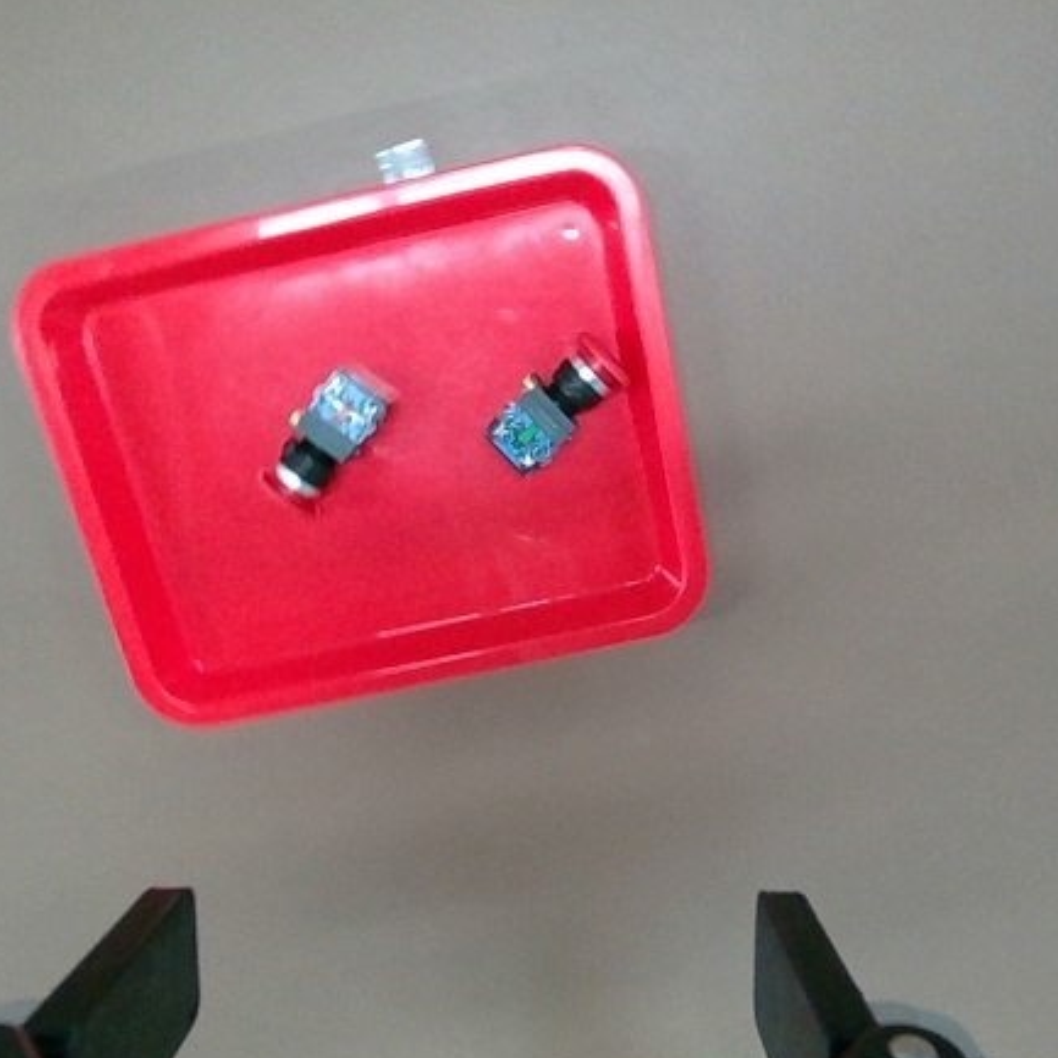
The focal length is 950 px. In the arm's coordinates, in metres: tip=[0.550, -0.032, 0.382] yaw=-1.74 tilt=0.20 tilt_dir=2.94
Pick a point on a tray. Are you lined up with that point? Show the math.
Tray: at (164, 678)
Spot straight below the gripper: (523, 481)
Offset right in the picture ~ -0.208 m
Offset up in the picture ~ -0.111 m
Picture right, in the arm's axes = (cos(yaw), sin(yaw)) = (cos(-1.74), sin(-1.74)) = (-0.168, -0.986)
Picture up, in the arm's axes = (-sin(yaw), cos(yaw)) = (0.986, -0.168)
Move = offset right * picture right + offset up * picture up = -0.208 * (-0.168, -0.986) + (-0.111) * (0.986, -0.168) = (-0.075, 0.224) m
Target = tip + move = (0.550, -0.032) + (-0.075, 0.224) = (0.475, 0.192) m
Distance to move = sqrt((-0.075)**2 + 0.224**2) = 0.236 m
Lined up (within 0.02 m)? 0.236 >= 0.02, so no
